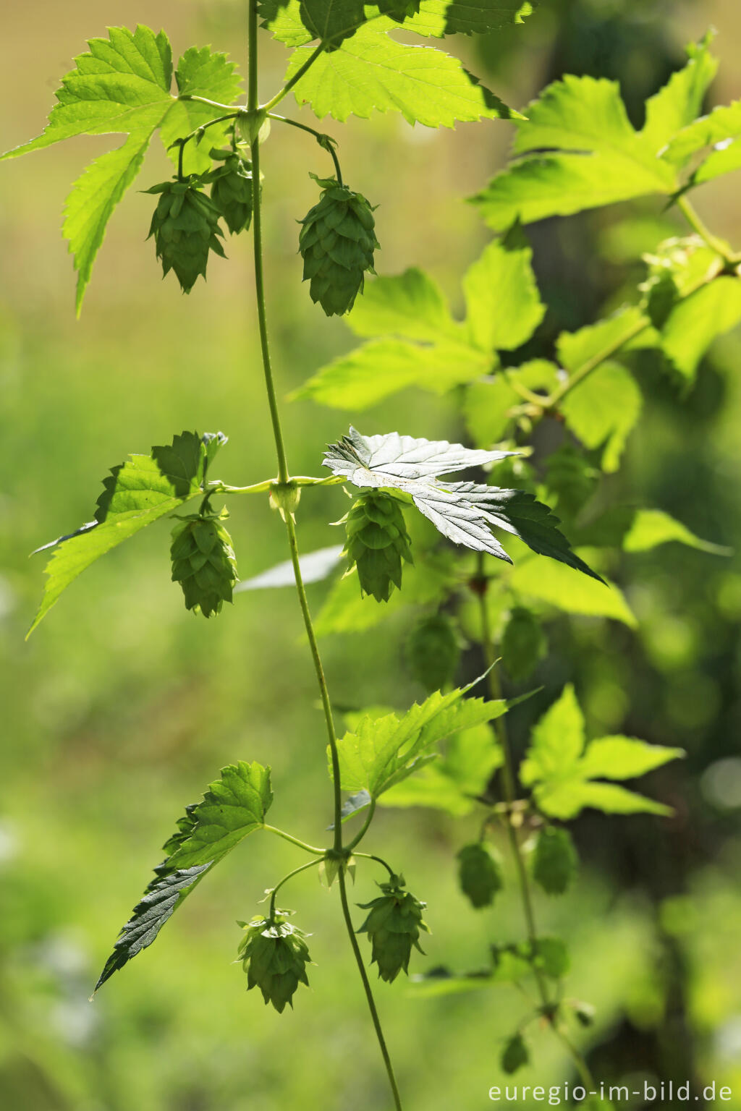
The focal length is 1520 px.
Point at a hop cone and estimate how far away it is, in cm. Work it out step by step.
Position in the image: (336, 246)
Opposite edges: (333, 315), (334, 179)
Size in the image = √((334 − 333)² + (315 − 179)²) = 136 px
True size ≈ 3.6 cm
Depth = focal length × true size / size in the image = 1520 × 3.6 / 136 = 40.2 cm
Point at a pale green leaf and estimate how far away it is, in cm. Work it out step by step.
Position in the image: (392, 81)
Opposite edges: (288, 68), (514, 112)
Size in the image = √((514 − 288)² + (112 − 68)²) = 230 px
True size ≈ 6.7 cm
Depth = focal length × true size / size in the image = 1520 × 6.7 / 230 = 44.3 cm
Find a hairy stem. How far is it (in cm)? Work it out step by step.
Position in the image: (286, 474)
Opposite edges: (255, 0), (396, 1104)
Size in the image = √((396 − 255)² + (1104 − 0)²) = 1113 px
True size ≈ 30.7 cm
Depth = focal length × true size / size in the image = 1520 × 30.7 / 1113 = 41.9 cm
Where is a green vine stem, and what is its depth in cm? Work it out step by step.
Position in the image: (512, 832)
Opposite edges: (481, 552), (587, 1086)
Size in the image = √((587 − 481)² + (1086 − 552)²) = 544 px
True size ≈ 20.5 cm
Depth = focal length × true size / size in the image = 1520 × 20.5 / 544 = 57.3 cm
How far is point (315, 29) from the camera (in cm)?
42.0
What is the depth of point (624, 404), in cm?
59.0
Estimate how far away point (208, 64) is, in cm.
45.1
